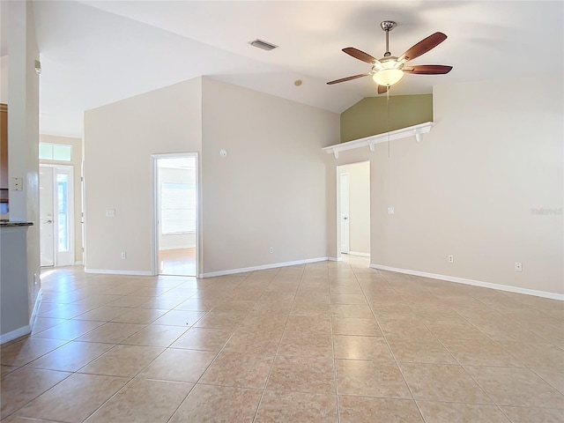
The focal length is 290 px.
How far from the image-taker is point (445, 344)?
2.51 m

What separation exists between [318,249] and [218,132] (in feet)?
10.7

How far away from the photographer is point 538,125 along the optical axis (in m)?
3.85

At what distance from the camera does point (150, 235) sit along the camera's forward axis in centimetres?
514

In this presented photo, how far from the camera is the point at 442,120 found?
15.6ft

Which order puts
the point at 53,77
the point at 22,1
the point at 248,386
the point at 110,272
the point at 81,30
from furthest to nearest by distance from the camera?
the point at 110,272 → the point at 53,77 → the point at 81,30 → the point at 22,1 → the point at 248,386

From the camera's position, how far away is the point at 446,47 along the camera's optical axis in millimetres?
3461

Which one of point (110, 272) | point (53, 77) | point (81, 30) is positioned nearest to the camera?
point (81, 30)

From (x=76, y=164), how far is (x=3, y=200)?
3.32 metres

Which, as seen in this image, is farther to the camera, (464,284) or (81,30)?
(464,284)

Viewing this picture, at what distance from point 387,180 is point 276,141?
228cm

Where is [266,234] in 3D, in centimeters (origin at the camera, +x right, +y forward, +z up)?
(-30, 572, -45)

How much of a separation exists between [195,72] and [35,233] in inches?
125

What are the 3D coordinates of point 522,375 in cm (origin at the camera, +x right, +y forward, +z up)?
(165, 203, -113)

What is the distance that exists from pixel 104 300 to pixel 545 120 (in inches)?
242

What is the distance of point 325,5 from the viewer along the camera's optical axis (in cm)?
300

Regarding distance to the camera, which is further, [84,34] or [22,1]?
[84,34]

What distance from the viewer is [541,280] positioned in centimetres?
385

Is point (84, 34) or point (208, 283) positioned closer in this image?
point (84, 34)

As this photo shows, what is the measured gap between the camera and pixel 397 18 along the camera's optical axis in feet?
10.1

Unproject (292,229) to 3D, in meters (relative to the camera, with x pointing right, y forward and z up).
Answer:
(0.21, 6.11, -0.37)

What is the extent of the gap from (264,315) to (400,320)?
1.43 metres

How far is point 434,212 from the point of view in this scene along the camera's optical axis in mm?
4891
